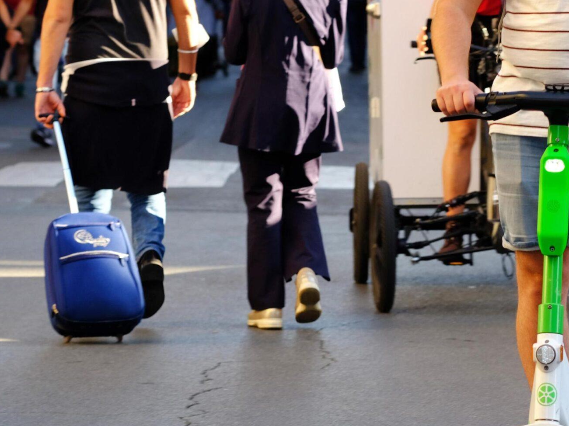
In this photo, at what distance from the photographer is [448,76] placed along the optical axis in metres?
9.00

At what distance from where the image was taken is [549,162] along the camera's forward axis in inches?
348

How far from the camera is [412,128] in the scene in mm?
18357

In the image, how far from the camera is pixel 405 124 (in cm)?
1837

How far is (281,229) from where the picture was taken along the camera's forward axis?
16097 mm

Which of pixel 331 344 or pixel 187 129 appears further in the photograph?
pixel 187 129

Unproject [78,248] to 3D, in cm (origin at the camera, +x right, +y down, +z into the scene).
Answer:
(-81, 14, 1485)

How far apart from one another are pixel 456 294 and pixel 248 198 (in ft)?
7.32

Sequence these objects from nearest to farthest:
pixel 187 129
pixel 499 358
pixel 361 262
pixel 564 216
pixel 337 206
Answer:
pixel 564 216, pixel 499 358, pixel 361 262, pixel 337 206, pixel 187 129

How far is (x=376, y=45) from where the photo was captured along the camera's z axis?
18.2 meters

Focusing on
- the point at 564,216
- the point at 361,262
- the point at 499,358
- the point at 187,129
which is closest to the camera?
the point at 564,216

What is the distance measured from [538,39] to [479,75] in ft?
22.0

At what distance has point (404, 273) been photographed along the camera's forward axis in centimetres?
1954

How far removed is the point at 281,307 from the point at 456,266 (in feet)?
13.9

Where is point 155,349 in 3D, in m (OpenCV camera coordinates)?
(-0.51, 0.54, 15.04)

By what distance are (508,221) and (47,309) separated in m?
7.02

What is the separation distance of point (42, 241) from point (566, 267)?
12.1 meters

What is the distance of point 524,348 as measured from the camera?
9.47 metres

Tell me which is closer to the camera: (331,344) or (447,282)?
(331,344)

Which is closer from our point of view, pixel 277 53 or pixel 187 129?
pixel 277 53

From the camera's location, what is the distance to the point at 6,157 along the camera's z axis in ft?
101

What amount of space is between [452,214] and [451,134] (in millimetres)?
522

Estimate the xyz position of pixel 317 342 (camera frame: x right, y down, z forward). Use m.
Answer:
(0.14, 0.53, 15.29)
